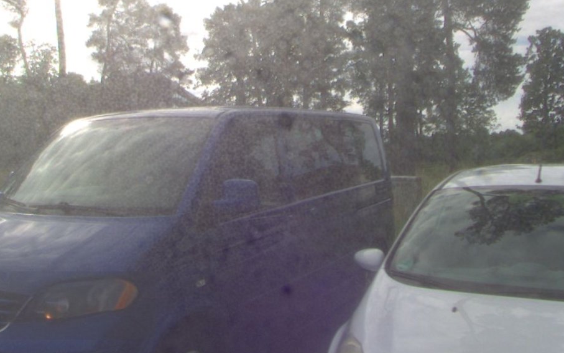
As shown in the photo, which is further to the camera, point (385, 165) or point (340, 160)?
point (385, 165)

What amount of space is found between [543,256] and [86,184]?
3.36m

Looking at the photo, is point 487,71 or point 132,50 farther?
point 132,50

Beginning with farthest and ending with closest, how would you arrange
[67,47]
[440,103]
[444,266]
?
[440,103], [67,47], [444,266]

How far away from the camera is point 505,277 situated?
4.20m

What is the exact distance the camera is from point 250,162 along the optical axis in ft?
15.5

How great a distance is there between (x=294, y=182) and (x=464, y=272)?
52.1 inches

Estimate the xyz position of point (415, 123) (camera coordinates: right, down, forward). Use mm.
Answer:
(3356, -1301, 15802)

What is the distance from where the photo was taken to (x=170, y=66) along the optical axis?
197 ft

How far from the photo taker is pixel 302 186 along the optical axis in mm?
4523

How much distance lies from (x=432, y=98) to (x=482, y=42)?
930 cm

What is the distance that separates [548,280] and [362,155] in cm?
194

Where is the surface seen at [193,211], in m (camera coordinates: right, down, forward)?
(-0.49, 0.19, 3.32)

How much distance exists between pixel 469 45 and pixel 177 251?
47.7 meters

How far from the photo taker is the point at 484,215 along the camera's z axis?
5036 mm

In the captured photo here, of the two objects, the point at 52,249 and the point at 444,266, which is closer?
the point at 52,249

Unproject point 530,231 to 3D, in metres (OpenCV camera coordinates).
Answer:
(1.92, 0.41, 4.90)

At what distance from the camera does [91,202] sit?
11.5 feet

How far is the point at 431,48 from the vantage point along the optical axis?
1732 inches

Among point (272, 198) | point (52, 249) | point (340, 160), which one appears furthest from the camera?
point (340, 160)

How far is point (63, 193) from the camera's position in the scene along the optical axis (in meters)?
3.70

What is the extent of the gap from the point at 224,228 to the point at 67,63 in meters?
32.5

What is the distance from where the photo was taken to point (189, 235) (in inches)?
130
